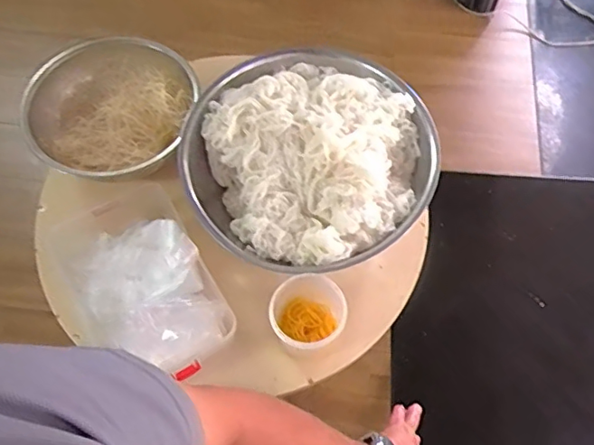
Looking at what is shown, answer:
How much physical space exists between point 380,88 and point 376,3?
1.32m

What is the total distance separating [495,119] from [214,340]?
129.0cm

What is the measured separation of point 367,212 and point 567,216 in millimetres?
343

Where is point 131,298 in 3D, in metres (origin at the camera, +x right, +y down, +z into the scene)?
(-0.216, 0.099, 0.727)

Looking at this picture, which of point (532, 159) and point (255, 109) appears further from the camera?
point (532, 159)

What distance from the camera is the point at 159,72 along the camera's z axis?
84.0 centimetres

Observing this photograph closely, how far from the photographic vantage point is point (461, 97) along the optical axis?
5.562 ft

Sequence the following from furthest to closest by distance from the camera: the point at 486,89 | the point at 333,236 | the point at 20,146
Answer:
the point at 486,89 > the point at 20,146 > the point at 333,236

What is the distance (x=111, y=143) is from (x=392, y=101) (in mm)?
415

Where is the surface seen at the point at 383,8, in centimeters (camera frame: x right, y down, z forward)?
(31.5, -77.7, 195.4)

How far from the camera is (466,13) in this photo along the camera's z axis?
1.85 m

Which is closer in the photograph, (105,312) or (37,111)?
(105,312)

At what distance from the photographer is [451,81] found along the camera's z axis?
174.0cm

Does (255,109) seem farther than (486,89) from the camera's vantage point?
No

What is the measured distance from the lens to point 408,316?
79.2 cm

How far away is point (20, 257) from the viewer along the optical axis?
1500mm

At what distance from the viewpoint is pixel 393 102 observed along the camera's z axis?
0.80 meters

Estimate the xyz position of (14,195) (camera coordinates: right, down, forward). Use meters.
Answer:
(-0.761, -0.074, 1.516)

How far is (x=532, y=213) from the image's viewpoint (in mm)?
837

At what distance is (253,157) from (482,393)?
46.3cm

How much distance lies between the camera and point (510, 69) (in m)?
1.78

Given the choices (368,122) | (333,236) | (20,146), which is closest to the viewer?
(333,236)

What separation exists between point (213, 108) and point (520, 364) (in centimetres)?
57.5
